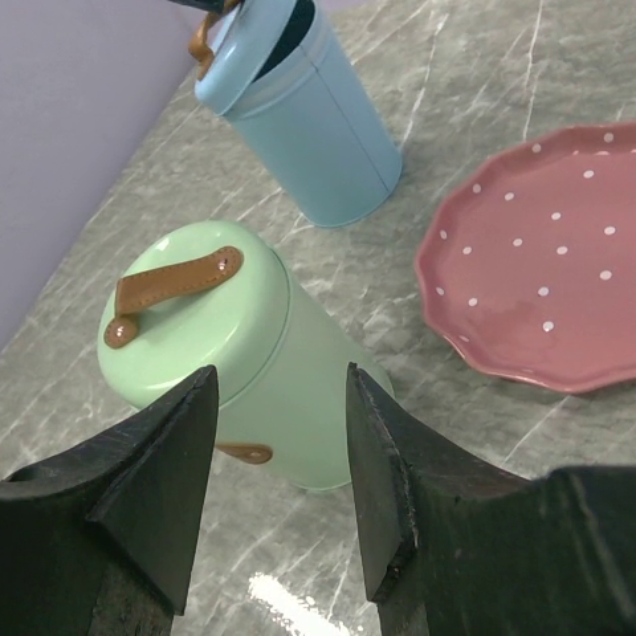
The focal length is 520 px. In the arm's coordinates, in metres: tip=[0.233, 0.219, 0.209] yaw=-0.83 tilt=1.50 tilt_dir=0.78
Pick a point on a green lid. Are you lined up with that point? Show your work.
Green lid: pixel (227, 327)
Going straight down, the gripper lands at: (484, 527)
Gap right in the image ~ -0.056 m
Gap up in the image ~ 0.060 m
Image right, in the arm's axes = (cos(yaw), sin(yaw)) = (cos(-0.83), sin(-0.83)) = (0.675, -0.738)
Image up, in the arm's axes = (-sin(yaw), cos(yaw)) = (0.738, 0.675)
Move = gap right * image right + gap up * image up = -0.056 * (0.675, -0.738) + 0.060 * (0.738, 0.675) = (0.006, 0.082) m
Goal = tip + move = (0.233, 0.219) + (0.006, 0.082) = (0.239, 0.301) m
Distance to move = sqrt(0.006**2 + 0.082**2) = 0.082 m
Lined up (within 0.02 m)? 0.082 >= 0.02, so no
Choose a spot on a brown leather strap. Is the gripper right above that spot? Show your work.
Brown leather strap: pixel (253, 453)
Going straight down, the gripper lands at: (484, 527)
Gap right in the image ~ -0.096 m
Gap up in the image ~ 0.033 m
Image right, in the arm's axes = (cos(yaw), sin(yaw)) = (cos(-0.83), sin(-0.83)) = (0.675, -0.738)
Image up, in the arm's axes = (-sin(yaw), cos(yaw)) = (0.738, 0.675)
Move = gap right * image right + gap up * image up = -0.096 * (0.675, -0.738) + 0.033 * (0.738, 0.675) = (-0.040, 0.093) m
Goal = tip + move = (0.233, 0.219) + (-0.040, 0.093) = (0.193, 0.312) m
Distance to move = sqrt((-0.040)**2 + 0.093**2) = 0.101 m
Lined up (within 0.02 m)? 0.101 >= 0.02, so no
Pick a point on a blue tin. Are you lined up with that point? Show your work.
Blue tin: pixel (304, 111)
Going straight down, the gripper lands at: (484, 527)
Gap right in the image ~ -0.040 m
Gap up in the image ~ 0.264 m
Image right, in the arm's axes = (cos(yaw), sin(yaw)) = (cos(-0.83), sin(-0.83)) = (0.675, -0.738)
Image up, in the arm's axes = (-sin(yaw), cos(yaw)) = (0.738, 0.675)
Move = gap right * image right + gap up * image up = -0.040 * (0.675, -0.738) + 0.264 * (0.738, 0.675) = (0.168, 0.208) m
Goal = tip + move = (0.233, 0.219) + (0.168, 0.208) = (0.401, 0.427) m
Distance to move = sqrt(0.168**2 + 0.208**2) = 0.267 m
Lined up (within 0.02 m)? 0.267 >= 0.02, so no
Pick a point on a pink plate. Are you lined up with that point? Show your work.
Pink plate: pixel (562, 265)
Going straight down, the gripper lands at: (484, 527)
Gap right in the image ~ 0.082 m
Gap up in the image ~ 0.146 m
Image right, in the arm's axes = (cos(yaw), sin(yaw)) = (cos(-0.83), sin(-0.83)) = (0.675, -0.738)
Image up, in the arm's axes = (-sin(yaw), cos(yaw)) = (0.738, 0.675)
Move = gap right * image right + gap up * image up = 0.082 * (0.675, -0.738) + 0.146 * (0.738, 0.675) = (0.163, 0.038) m
Goal = tip + move = (0.233, 0.219) + (0.163, 0.038) = (0.396, 0.257) m
Distance to move = sqrt(0.163**2 + 0.038**2) = 0.167 m
Lined up (within 0.02 m)? 0.167 >= 0.02, so no
